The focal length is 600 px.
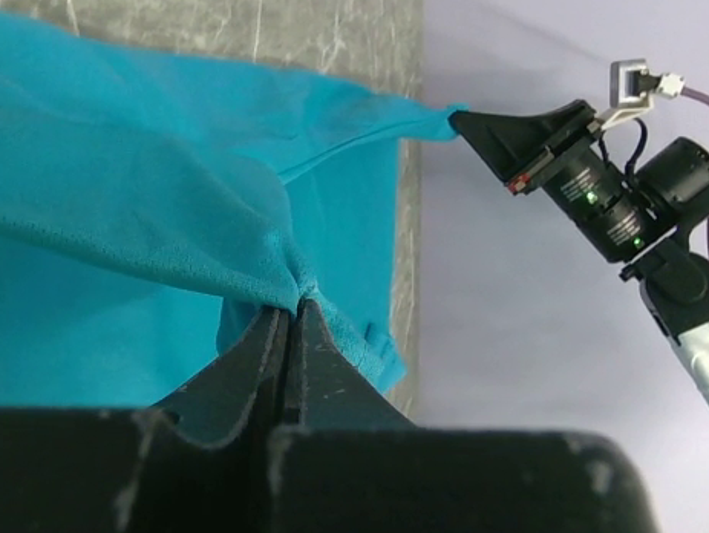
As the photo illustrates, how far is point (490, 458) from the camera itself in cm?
3.3

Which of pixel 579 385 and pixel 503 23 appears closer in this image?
pixel 503 23

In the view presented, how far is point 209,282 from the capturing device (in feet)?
0.48

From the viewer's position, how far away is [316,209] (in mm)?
462

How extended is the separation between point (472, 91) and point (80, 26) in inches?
22.00

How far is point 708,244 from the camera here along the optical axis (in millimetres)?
672

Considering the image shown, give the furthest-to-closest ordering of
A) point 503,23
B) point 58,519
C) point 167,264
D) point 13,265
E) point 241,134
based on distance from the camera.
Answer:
point 503,23, point 241,134, point 13,265, point 167,264, point 58,519

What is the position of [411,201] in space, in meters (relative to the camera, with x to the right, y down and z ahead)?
(0.067, -0.078, 0.717)

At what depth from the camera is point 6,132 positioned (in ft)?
0.56

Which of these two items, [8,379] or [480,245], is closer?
[8,379]

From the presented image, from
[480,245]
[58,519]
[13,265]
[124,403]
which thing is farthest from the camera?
[480,245]

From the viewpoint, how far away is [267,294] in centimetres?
14.1

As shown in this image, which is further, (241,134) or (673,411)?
(673,411)

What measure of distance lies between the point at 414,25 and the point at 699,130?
0.33m

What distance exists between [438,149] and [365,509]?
0.74 meters

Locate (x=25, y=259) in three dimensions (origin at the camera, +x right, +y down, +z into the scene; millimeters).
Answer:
(-126, -3, 221)

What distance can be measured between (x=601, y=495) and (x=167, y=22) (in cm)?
30.9

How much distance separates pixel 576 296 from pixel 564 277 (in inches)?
1.04

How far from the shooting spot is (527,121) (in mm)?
554

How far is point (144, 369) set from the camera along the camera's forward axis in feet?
0.95

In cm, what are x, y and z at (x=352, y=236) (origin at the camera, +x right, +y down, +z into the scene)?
(-0.2, -2.7, 53.5)

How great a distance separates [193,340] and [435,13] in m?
0.56

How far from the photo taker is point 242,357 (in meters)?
0.10
